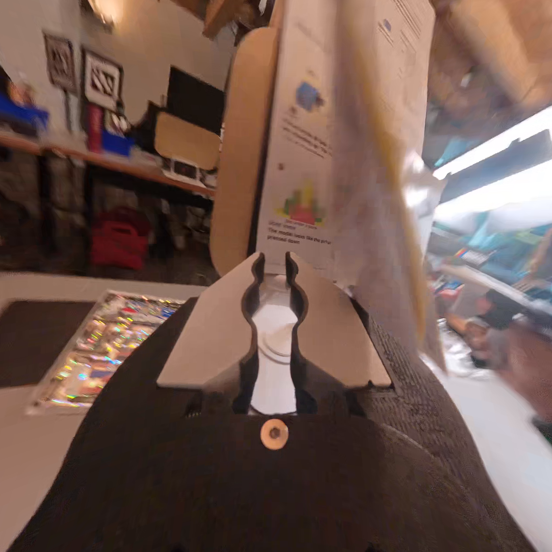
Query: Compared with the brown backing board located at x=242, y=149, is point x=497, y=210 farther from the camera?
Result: yes
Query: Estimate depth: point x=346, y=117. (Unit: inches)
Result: 9.0 in
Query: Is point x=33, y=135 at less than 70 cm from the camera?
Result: no
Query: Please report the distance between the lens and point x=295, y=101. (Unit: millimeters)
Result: 212 mm
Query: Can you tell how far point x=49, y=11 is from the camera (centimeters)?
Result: 261.2 cm
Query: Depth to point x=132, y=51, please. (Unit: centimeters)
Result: 469.0 cm
